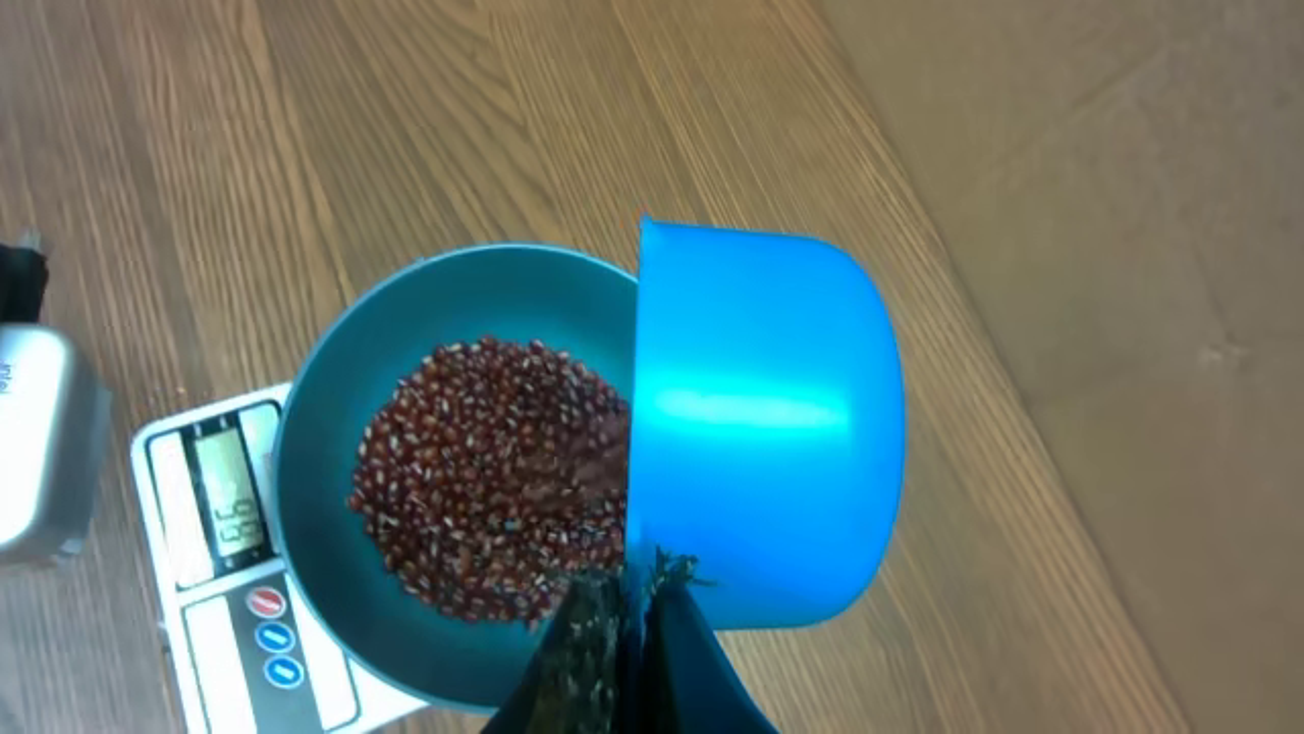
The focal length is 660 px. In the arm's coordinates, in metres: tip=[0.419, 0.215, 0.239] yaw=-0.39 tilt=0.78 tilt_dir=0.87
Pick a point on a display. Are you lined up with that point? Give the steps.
Display: at (219, 449)
Where the gripper would land if lowered vertically: (508, 584)
Error right in the picture ≈ -0.125 m
Error up in the picture ≈ 0.054 m
Picture right, in the arm's axes = (cos(yaw), sin(yaw)) = (cos(-0.39), sin(-0.39)) = (0.925, -0.380)
Picture up, in the arm's axes = (-sin(yaw), cos(yaw)) = (0.380, 0.925)
Move = error right · picture right + error up · picture up = -0.125 · (0.925, -0.380) + 0.054 · (0.380, 0.925) = (-0.095, 0.097) m
Target = tip + move = (0.419, 0.215) + (-0.095, 0.097) = (0.324, 0.312) m
Length of the move = √((-0.095)² + 0.097²) = 0.136 m
Lined up (within 0.02 m)? 0.136 ≥ 0.02, so no
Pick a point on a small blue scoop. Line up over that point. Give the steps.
Small blue scoop: at (767, 455)
Where the gripper would land if lowered vertically: (508, 584)
Error right in the picture ≈ 0.015 m
Error up in the picture ≈ 0.021 m
Picture right, in the arm's axes = (cos(yaw), sin(yaw)) = (cos(-0.39), sin(-0.39)) = (0.925, -0.380)
Picture up, in the arm's axes = (-sin(yaw), cos(yaw)) = (0.380, 0.925)
Move = error right · picture right + error up · picture up = 0.015 · (0.925, -0.380) + 0.021 · (0.380, 0.925) = (0.022, 0.014) m
Target = tip + move = (0.419, 0.215) + (0.022, 0.014) = (0.441, 0.229) m
Length of the move = √(0.022² + 0.014²) = 0.026 m
Lined up before moving (within 0.02 m)? 0.026 ≥ 0.02, so no
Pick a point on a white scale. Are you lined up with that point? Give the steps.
White scale: at (269, 679)
Where the gripper would land if lowered vertically: (508, 584)
Error right in the picture ≈ -0.090 m
Error up in the picture ≈ -0.038 m
Picture right, in the arm's axes = (cos(yaw), sin(yaw)) = (cos(-0.39), sin(-0.39)) = (0.925, -0.380)
Picture up, in the arm's axes = (-sin(yaw), cos(yaw)) = (0.380, 0.925)
Move = error right · picture right + error up · picture up = -0.090 · (0.925, -0.380) + (-0.038) · (0.380, 0.925) = (-0.098, -0.001) m
Target = tip + move = (0.419, 0.215) + (-0.098, -0.001) = (0.321, 0.214) m
Length of the move = √((-0.098)² + (-0.001)²) = 0.098 m
Lined up (within 0.02 m)? 0.098 ≥ 0.02, so no
